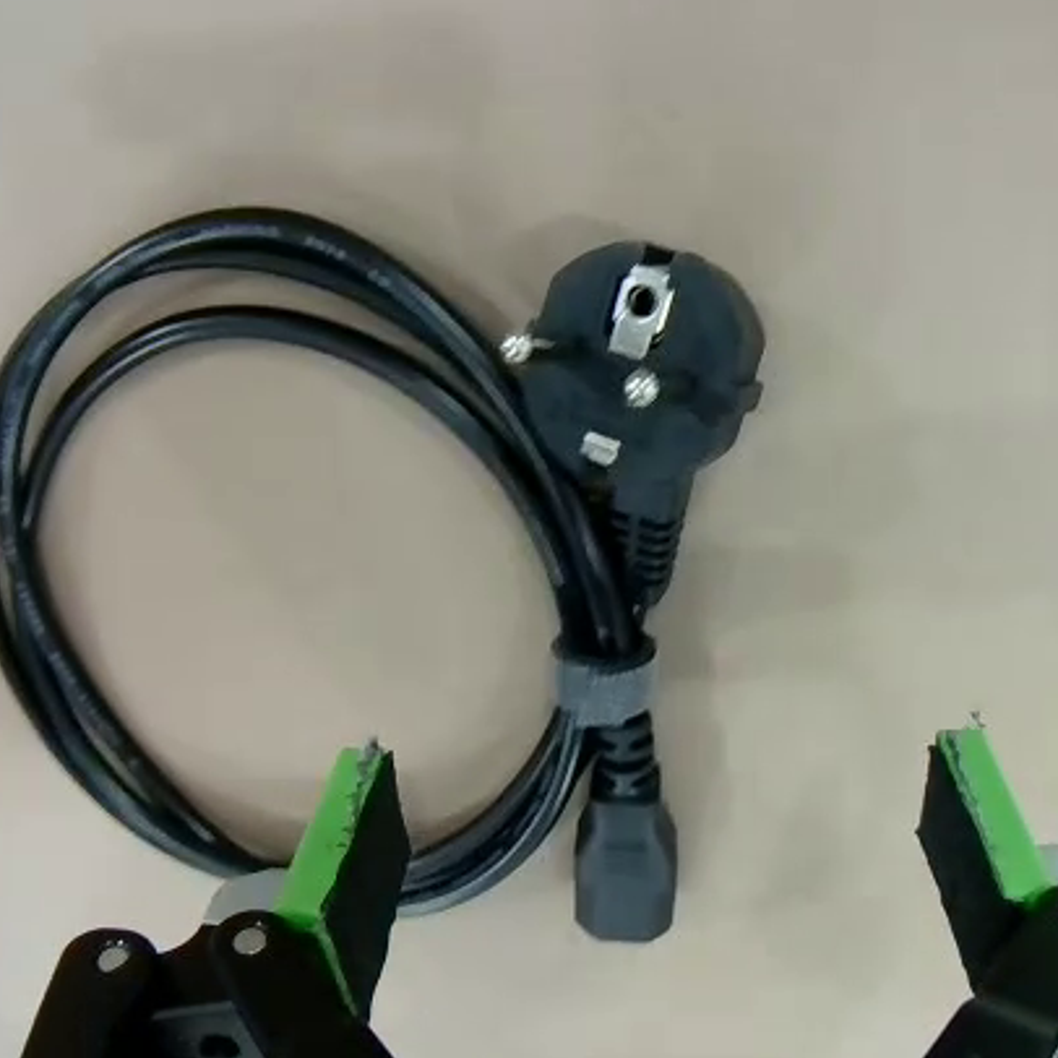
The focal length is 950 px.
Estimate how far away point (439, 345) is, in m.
0.166
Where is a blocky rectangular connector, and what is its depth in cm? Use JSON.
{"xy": [624, 856], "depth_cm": 18.6}
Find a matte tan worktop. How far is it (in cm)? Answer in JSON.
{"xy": [621, 11], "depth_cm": 15.7}
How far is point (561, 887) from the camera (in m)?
0.212
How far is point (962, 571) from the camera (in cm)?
18.7
